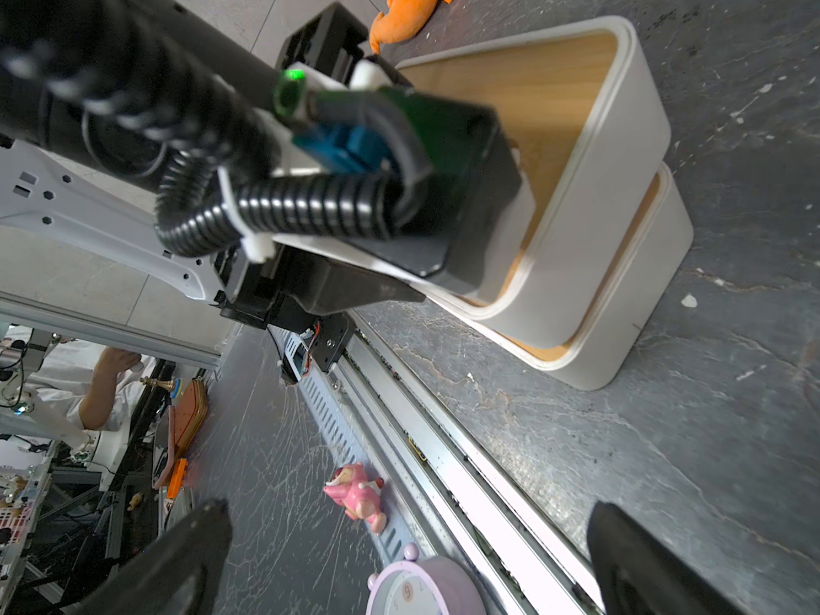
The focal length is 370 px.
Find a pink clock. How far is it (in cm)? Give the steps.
Position in the image: (423, 601)
Edge pixels: (370, 590), (477, 590)
Size in the image = 477 - 370 = 107 px
True size ≈ 7.5 cm
Depth = focal length · true size / size in the image = 370 · 7.5 / 107 = 25.9 cm
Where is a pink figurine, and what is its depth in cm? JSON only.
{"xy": [350, 488], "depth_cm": 32.2}
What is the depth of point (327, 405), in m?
0.44
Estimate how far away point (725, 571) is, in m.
0.17
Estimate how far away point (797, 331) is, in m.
0.18
